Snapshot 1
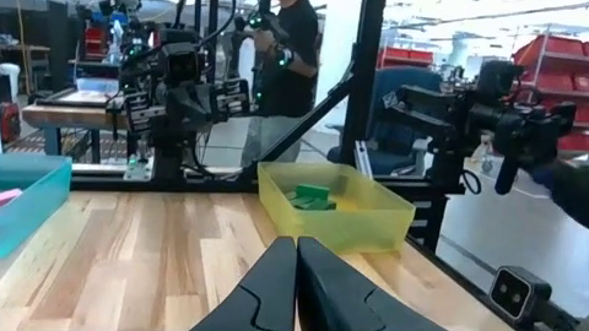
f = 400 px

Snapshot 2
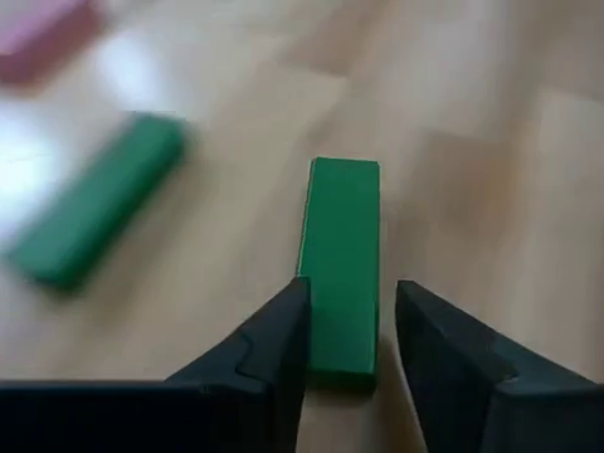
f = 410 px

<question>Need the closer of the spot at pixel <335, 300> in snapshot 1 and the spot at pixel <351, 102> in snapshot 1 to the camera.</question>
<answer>The spot at pixel <335, 300> in snapshot 1</answer>
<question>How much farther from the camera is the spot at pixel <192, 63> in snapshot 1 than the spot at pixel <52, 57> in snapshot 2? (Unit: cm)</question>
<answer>41.0 cm</answer>
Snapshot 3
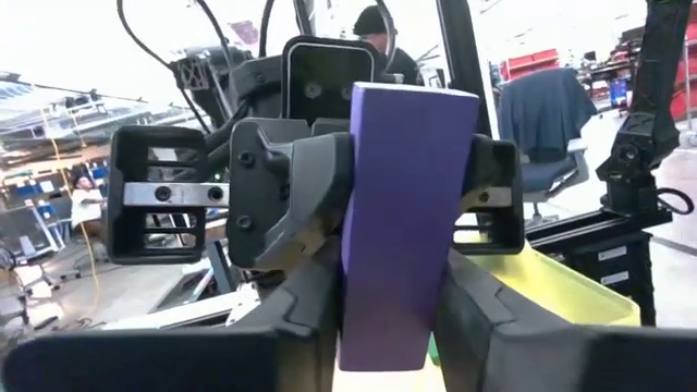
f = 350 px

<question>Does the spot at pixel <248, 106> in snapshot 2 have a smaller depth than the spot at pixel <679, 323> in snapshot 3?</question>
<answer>Yes</answer>
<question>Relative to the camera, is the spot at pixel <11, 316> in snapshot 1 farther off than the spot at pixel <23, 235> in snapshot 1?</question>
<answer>No</answer>
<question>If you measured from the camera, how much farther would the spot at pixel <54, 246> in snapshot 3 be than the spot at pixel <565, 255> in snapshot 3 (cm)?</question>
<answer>391.4 cm</answer>
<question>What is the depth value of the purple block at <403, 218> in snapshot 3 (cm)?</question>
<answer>7.9 cm</answer>
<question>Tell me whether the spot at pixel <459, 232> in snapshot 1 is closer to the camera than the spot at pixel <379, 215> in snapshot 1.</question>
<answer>No</answer>
